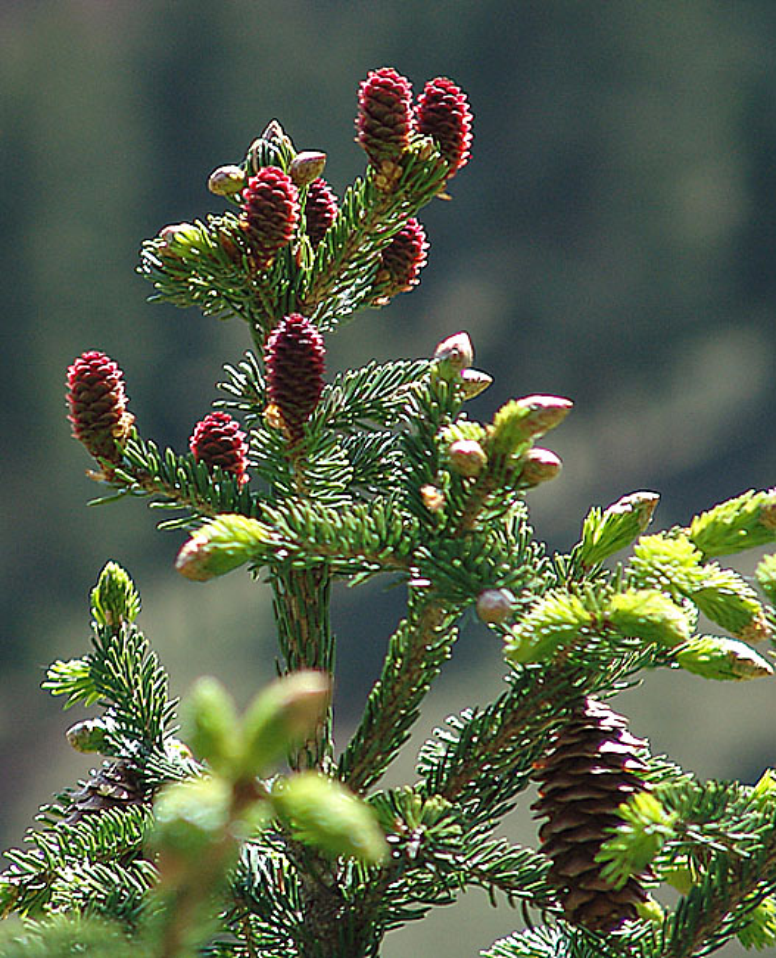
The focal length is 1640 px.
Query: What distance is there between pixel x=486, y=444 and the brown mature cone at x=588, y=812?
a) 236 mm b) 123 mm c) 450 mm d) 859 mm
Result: b
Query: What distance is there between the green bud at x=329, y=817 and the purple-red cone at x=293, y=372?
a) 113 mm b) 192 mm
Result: b
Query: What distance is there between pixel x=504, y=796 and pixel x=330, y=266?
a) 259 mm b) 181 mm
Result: b
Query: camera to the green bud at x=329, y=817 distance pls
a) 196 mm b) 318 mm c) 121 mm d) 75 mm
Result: b
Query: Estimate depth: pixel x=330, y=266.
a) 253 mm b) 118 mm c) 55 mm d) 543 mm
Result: d
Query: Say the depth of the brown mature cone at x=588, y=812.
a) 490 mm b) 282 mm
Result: a
